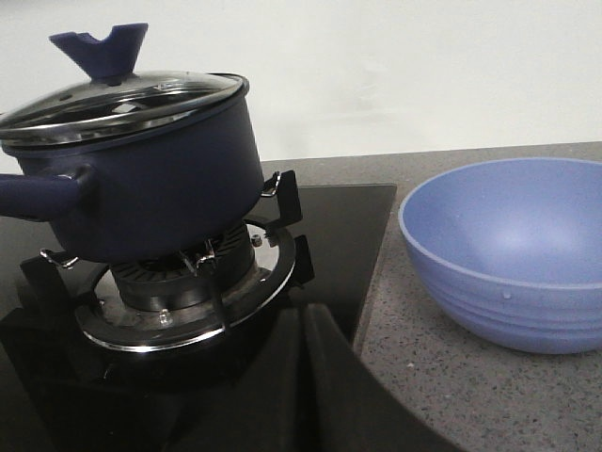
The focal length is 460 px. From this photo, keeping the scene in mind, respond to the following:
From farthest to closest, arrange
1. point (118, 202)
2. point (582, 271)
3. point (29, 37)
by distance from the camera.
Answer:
1. point (29, 37)
2. point (582, 271)
3. point (118, 202)

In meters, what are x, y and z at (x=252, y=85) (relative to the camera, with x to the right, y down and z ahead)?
(-0.065, -0.164, 0.579)

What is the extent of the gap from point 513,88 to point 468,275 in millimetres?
396

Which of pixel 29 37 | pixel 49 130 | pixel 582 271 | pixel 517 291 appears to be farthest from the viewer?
pixel 29 37

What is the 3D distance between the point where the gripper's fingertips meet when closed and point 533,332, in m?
0.132

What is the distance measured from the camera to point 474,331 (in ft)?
0.767

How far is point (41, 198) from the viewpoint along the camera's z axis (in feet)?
0.774

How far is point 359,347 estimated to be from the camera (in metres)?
0.288

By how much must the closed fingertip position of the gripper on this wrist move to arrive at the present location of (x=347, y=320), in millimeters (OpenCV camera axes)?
(28, 38, 190)

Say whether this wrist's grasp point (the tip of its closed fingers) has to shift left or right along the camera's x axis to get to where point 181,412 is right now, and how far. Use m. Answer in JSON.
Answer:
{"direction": "left", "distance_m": 0.070}

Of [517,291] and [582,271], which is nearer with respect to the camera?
[517,291]

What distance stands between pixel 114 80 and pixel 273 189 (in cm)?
14.3

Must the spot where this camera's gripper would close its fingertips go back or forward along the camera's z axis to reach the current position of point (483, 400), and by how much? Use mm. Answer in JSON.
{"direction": "forward", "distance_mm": 123}

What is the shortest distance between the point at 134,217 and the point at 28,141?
70mm

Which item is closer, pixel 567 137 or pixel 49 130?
pixel 49 130

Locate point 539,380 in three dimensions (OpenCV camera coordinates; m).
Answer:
(0.124, 0.087, 0.245)

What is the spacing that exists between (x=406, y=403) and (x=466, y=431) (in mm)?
32

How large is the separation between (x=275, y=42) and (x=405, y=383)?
427 mm

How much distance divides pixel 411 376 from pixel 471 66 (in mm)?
386

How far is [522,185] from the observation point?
31.5 centimetres

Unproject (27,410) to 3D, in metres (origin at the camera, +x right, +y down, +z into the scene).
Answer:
(-0.168, 0.118, 0.282)

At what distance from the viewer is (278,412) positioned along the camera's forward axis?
0.070 meters

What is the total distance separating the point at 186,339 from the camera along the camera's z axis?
30.8cm

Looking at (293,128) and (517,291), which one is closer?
(517,291)

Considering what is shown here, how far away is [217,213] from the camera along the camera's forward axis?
304 mm

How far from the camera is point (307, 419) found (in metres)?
0.093

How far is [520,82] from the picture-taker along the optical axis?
1.700 feet
